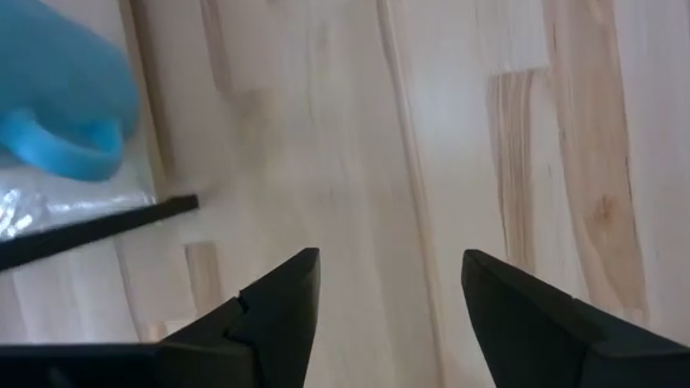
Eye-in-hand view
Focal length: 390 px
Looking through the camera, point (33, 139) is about 141 millimetres away.
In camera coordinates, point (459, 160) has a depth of 252 millimetres.
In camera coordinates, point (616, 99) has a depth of 240 millimetres.
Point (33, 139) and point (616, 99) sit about 306 millimetres from each other.
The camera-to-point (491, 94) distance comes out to 247 millimetres.
